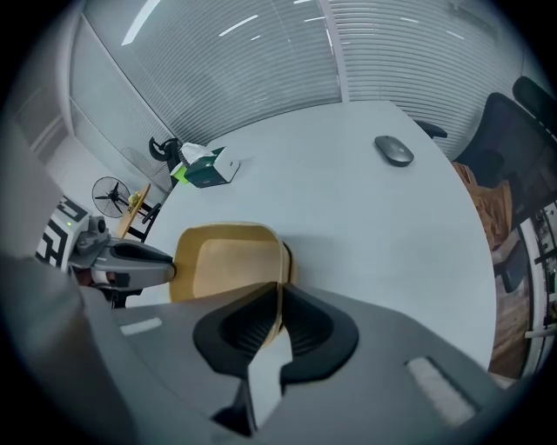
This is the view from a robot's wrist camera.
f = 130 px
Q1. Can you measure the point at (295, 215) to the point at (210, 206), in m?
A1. 0.239m

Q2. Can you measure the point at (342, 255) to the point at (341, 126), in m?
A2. 0.361m

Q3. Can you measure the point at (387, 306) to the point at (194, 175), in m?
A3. 0.499m

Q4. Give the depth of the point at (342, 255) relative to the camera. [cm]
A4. 16.2cm

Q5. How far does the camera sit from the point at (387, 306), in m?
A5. 0.111m

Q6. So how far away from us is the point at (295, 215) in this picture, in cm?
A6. 21.9cm

